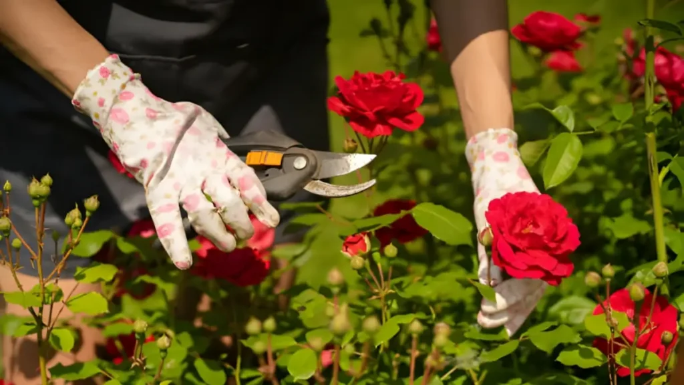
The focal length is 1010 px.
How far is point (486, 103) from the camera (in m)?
0.98
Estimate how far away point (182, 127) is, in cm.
88.5
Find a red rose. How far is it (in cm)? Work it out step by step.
Position in the image: (532, 236)
Edges: (497, 199), (568, 276)
Size in pixels = √((568 − 497)² + (276 − 199)²) = 105 px
True size ≈ 8.3 cm
Depth = focal length × true size / size in pixels = 1010 × 8.3 / 105 = 79.8 cm
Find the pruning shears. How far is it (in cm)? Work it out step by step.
Position in the image: (296, 166)
Edges: (226, 144), (373, 184)
Size in pixels = √((373 − 226)² + (184 − 144)²) = 152 px
True size ≈ 13.3 cm
Depth = focal length × true size / size in pixels = 1010 × 13.3 / 152 = 88.4 cm
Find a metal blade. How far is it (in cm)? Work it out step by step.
Position in the image: (336, 188)
Edges: (304, 189), (375, 184)
Size in pixels = √((375 − 304)² + (189 − 184)²) = 71 px
True size ≈ 6.1 cm
Depth = focal length × true size / size in pixels = 1010 × 6.1 / 71 = 86.8 cm
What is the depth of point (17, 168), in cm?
105.4
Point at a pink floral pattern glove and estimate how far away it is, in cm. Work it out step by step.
Position in the image: (174, 160)
Edges: (90, 71), (246, 238)
Size in pixels = √((246 − 90)² + (238 − 71)²) = 229 px
True size ≈ 19.7 cm
Depth = focal length × true size / size in pixels = 1010 × 19.7 / 229 = 86.9 cm
